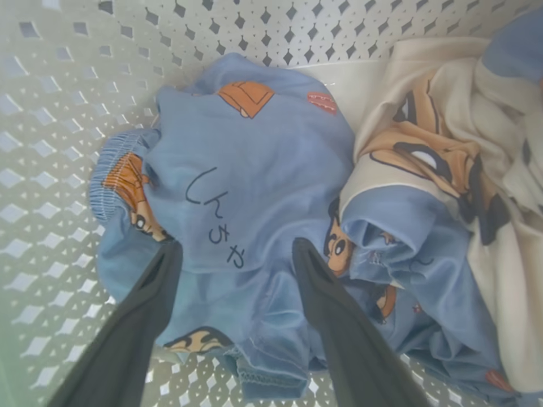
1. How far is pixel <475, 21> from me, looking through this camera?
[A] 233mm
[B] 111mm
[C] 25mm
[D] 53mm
B
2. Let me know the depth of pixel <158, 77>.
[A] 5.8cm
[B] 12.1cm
B
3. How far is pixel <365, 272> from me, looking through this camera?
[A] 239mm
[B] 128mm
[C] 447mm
B
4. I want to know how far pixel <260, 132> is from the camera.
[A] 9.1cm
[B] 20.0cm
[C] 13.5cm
C
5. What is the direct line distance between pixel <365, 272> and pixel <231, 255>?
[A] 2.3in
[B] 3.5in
A
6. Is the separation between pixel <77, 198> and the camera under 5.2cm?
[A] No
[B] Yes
A
